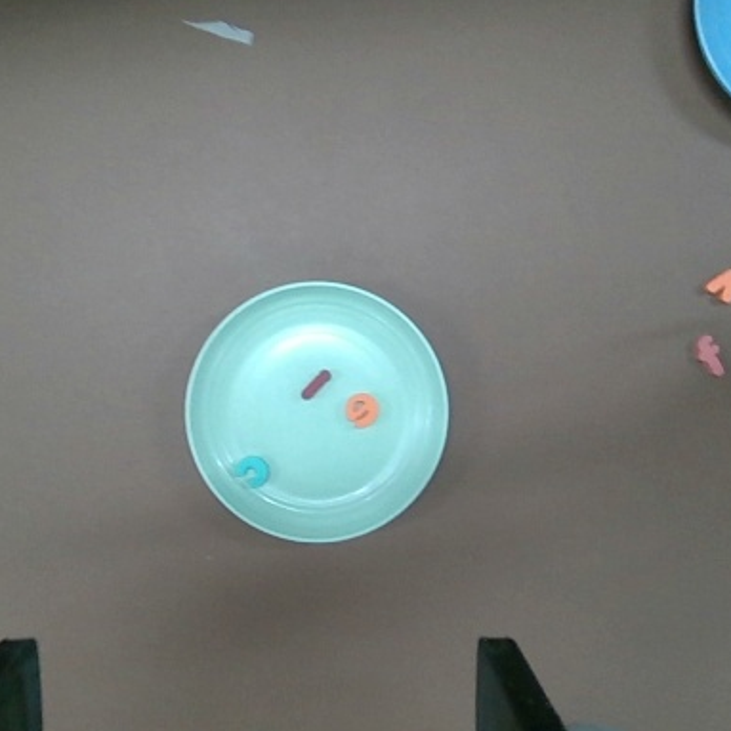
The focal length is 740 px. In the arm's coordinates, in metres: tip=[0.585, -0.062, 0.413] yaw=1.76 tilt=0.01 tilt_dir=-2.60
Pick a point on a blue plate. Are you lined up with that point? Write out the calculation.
Blue plate: pixel (315, 390)
Spot straight below the gripper: (296, 413)
Offset right in the image ≈ 0.016 m
Offset up in the image ≈ 0.017 m
Image right, in the arm's axes = (cos(yaw), sin(yaw)) = (cos(1.76), sin(1.76)) = (-0.188, 0.982)
Image up, in the arm's axes = (-sin(yaw), cos(yaw)) = (-0.982, -0.188)
Move = offset right × image right + offset up × image up = 0.016 × (-0.188, 0.982) + 0.017 × (-0.982, -0.188) = (-0.020, 0.013) m
Goal = tip + move = (0.585, -0.062) + (-0.020, 0.013) = (0.565, -0.049) m
Distance to move = √((-0.020)² + 0.013²) = 0.024 m
Lined up (within 0.02 m)? 0.024 ≥ 0.02, so no
